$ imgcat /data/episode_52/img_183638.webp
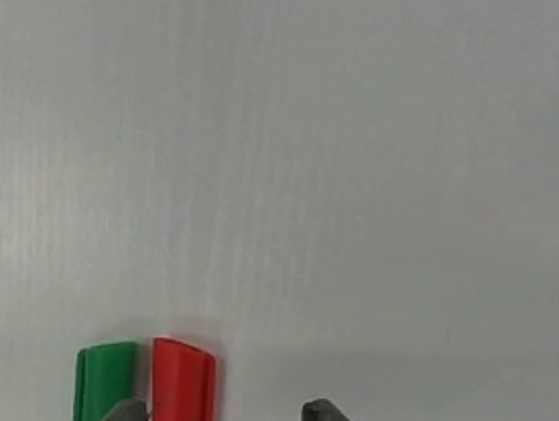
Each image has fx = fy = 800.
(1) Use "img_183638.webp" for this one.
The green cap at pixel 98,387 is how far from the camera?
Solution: 17.9 cm
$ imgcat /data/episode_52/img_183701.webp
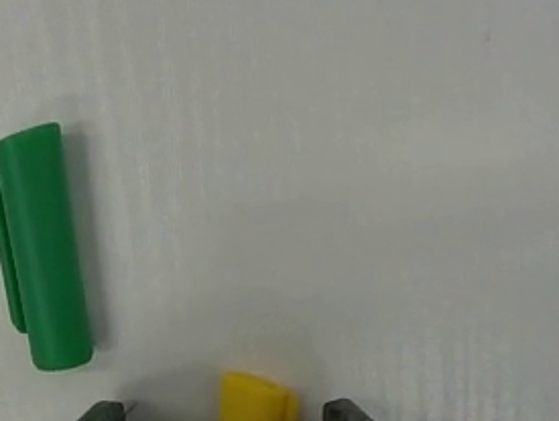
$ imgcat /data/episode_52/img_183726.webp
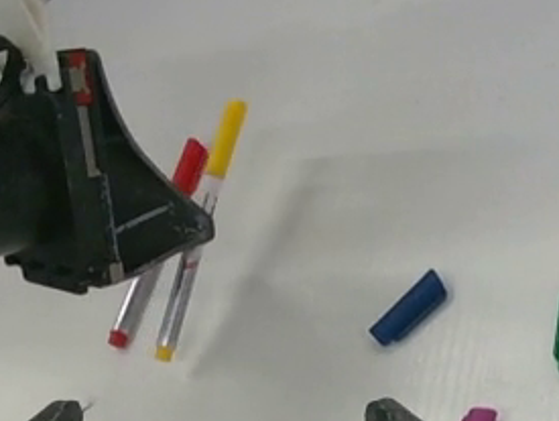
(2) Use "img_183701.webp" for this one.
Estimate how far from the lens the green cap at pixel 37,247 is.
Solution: 13.3 cm
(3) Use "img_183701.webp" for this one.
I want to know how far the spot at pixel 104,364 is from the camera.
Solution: 14.5 cm
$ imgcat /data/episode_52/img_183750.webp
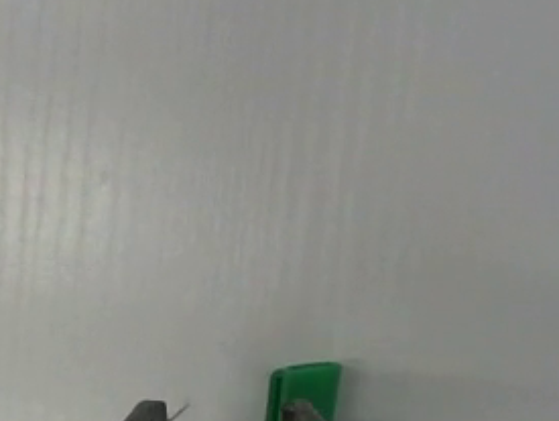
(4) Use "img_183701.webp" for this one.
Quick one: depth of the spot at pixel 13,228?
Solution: 13.3 cm
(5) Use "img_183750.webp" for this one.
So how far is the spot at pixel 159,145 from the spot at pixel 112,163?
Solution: 1.1 cm
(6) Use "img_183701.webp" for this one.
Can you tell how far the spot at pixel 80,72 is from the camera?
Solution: 14.1 cm
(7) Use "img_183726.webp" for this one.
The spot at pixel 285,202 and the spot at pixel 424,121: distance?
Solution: 8.6 cm
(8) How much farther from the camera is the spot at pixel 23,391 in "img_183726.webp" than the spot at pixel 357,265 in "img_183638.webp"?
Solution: 28.5 cm
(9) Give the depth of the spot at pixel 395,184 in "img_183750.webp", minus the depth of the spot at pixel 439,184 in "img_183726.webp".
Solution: -24.8 cm
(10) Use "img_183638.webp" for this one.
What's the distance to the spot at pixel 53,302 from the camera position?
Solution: 18.8 cm
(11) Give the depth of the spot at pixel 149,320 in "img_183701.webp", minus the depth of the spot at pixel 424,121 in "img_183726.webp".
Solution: -29.9 cm
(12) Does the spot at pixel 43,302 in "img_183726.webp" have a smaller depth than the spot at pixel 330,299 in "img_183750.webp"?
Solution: No
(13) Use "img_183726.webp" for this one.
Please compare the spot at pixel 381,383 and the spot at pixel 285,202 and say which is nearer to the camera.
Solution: The spot at pixel 381,383
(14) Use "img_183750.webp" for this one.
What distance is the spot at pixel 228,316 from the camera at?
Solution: 17.0 cm
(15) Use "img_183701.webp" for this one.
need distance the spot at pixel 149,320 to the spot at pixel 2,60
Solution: 5.2 cm
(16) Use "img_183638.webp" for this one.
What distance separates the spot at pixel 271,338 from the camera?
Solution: 18.7 cm
